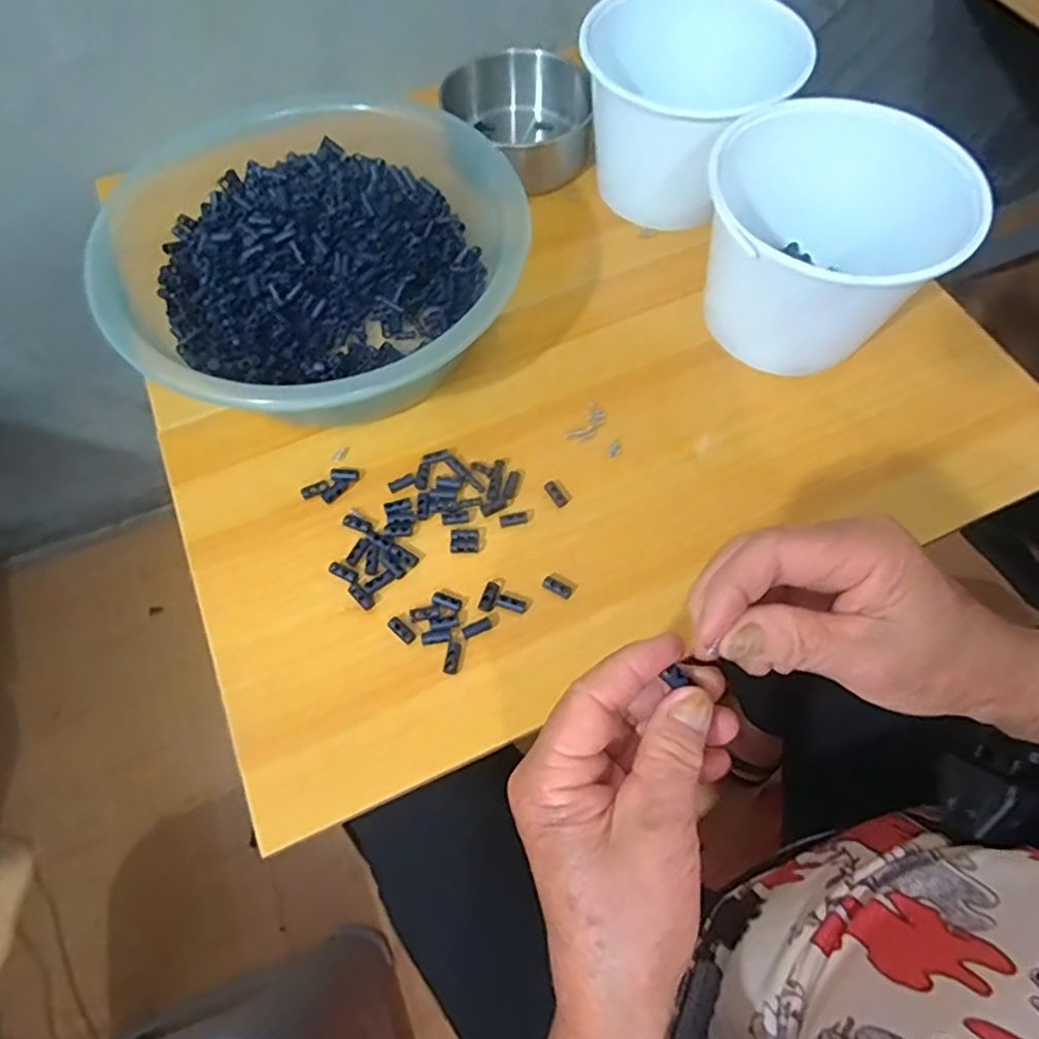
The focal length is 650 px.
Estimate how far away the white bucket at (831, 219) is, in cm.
45.4
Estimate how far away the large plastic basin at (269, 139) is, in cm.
46.7
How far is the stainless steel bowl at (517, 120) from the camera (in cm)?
55.5
